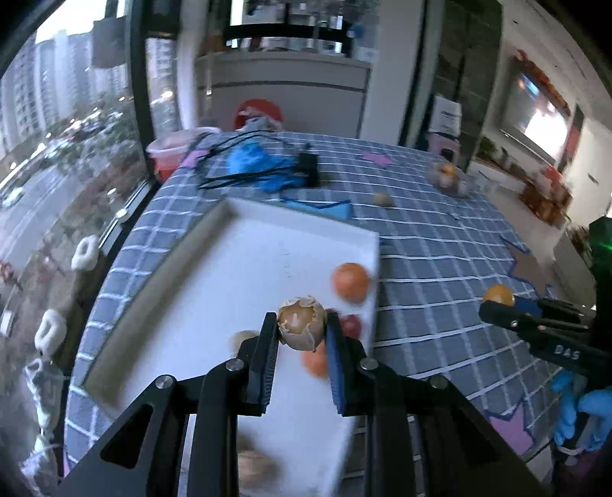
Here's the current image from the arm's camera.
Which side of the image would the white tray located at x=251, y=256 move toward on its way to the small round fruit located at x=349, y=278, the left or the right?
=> right
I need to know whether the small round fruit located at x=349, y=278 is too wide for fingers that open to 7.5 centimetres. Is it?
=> No
